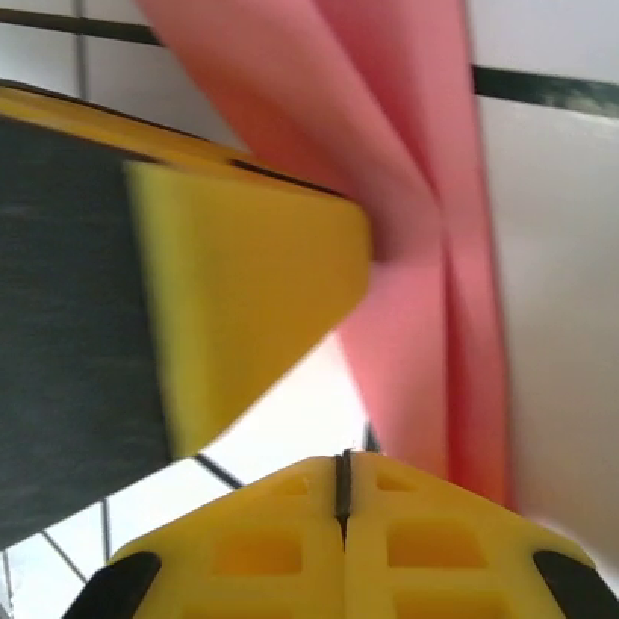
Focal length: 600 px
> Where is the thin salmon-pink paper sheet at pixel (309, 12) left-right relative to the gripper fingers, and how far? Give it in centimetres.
left: 0.6 centimetres
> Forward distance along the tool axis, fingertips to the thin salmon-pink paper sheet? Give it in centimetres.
3.9 centimetres
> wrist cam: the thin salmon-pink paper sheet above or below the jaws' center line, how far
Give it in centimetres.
up: 6.6 centimetres
